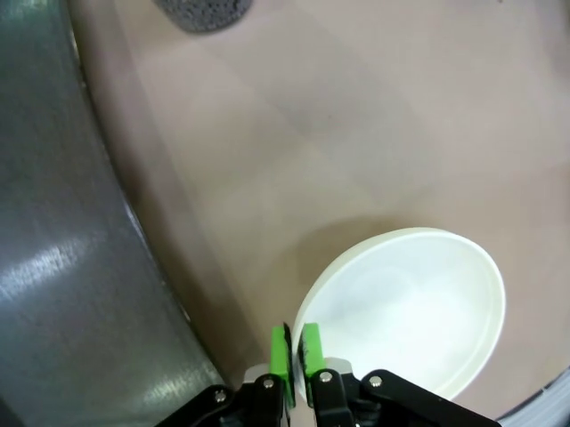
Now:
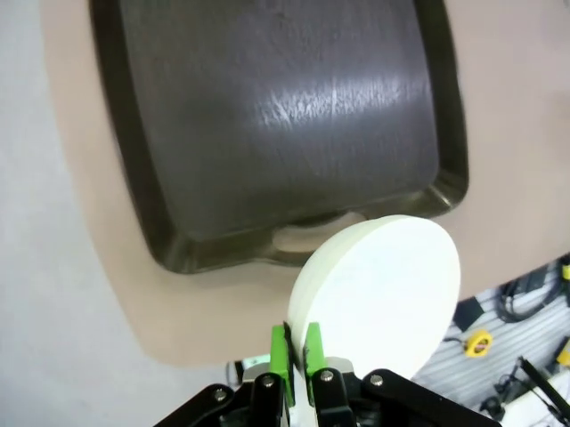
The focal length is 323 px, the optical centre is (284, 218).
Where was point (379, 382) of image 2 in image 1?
on the gripper
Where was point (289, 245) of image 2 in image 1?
out of view
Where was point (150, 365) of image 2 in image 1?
out of view
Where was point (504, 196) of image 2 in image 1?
hidden
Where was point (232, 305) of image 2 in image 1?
out of view
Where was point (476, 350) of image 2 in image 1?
out of view
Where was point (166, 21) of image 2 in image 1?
out of view
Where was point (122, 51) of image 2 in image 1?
out of view
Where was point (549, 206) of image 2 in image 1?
[484, 372]
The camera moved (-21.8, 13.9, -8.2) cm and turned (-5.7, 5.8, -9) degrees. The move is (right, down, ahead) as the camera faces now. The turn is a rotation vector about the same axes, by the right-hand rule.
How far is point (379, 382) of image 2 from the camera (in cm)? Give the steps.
Match in image 1: it moves with the camera, so can't triangulate
Depth by eye ~ 8.6 cm
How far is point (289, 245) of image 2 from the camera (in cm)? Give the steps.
Match in image 1: out of view, so can't triangulate
Depth by eye ~ 28.0 cm
